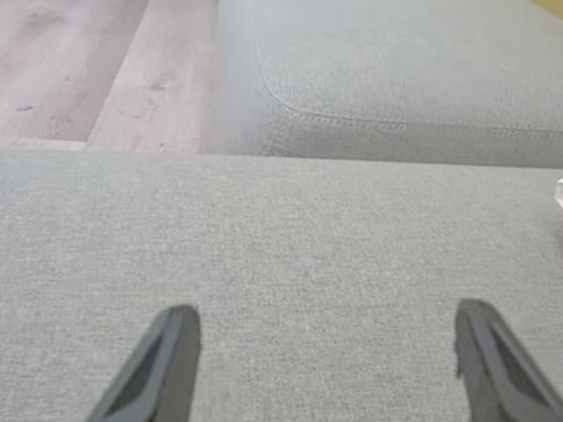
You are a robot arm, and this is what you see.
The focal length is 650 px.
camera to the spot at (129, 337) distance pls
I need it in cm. 26
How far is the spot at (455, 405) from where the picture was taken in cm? 24
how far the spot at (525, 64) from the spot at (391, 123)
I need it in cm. 22
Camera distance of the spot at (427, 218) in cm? 37
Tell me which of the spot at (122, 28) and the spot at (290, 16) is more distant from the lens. spot at (122, 28)
